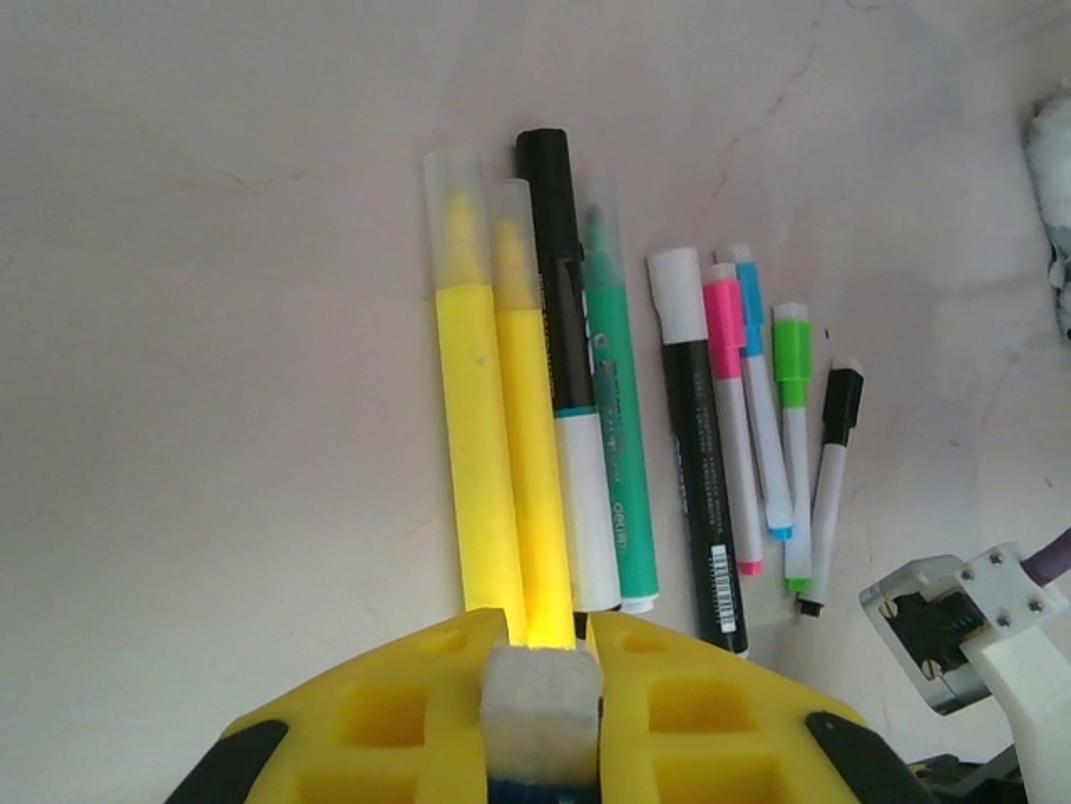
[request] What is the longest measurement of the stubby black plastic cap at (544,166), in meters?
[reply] 0.037 m
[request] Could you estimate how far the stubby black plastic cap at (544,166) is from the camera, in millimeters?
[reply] 185 mm
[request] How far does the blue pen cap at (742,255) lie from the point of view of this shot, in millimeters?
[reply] 245 mm
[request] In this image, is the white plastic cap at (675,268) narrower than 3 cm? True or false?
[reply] true
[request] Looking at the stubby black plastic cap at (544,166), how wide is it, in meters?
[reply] 0.012 m
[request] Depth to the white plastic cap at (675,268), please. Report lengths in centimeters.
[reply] 21.8 cm
